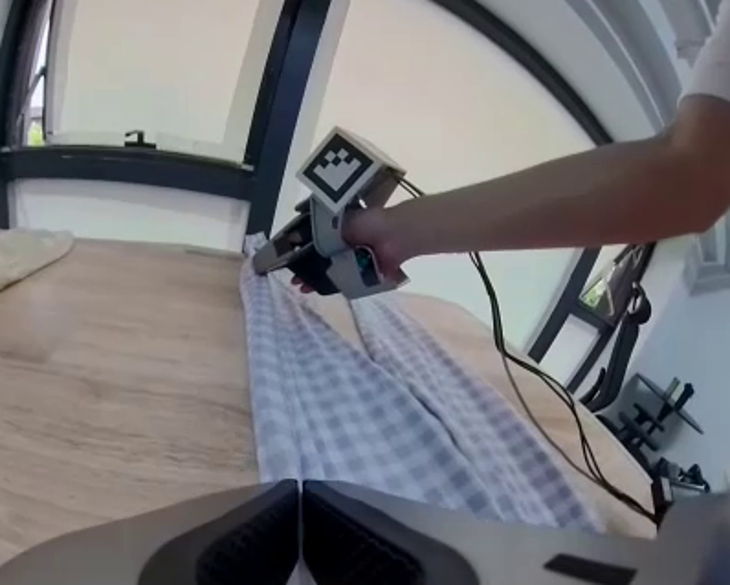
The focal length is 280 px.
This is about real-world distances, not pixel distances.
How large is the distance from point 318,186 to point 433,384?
9.47 inches

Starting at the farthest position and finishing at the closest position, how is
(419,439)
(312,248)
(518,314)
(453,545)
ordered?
(518,314) → (312,248) → (419,439) → (453,545)

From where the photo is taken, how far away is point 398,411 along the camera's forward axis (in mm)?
232

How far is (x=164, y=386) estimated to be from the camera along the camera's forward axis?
0.540 ft

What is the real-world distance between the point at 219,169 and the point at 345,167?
65.9cm

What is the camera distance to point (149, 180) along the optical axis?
0.654 m

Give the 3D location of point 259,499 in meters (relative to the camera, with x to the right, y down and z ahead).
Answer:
(-0.033, 0.069, 0.071)

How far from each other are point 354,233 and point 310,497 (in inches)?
9.44

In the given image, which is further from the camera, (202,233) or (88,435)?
(202,233)

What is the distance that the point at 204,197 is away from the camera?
0.761 metres

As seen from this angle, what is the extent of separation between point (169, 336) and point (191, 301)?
0.291 feet

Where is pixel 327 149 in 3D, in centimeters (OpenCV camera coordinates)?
(-3.1, -13.9, 26.0)

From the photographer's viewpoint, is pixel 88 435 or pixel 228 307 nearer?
pixel 88 435

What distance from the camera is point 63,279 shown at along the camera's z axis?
0.230 meters

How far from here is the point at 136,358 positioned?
6.95 inches

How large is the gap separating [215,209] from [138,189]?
25.6cm

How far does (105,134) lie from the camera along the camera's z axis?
0.661 metres

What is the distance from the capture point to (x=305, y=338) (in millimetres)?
310

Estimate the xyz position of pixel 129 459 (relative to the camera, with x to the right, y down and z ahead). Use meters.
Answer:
(-0.132, 0.093, 0.102)

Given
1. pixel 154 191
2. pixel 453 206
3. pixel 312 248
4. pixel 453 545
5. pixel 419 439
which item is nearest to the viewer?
pixel 453 545

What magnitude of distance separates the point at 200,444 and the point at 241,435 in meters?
0.029

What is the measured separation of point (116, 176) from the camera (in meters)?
0.607

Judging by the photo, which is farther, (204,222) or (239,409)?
(204,222)
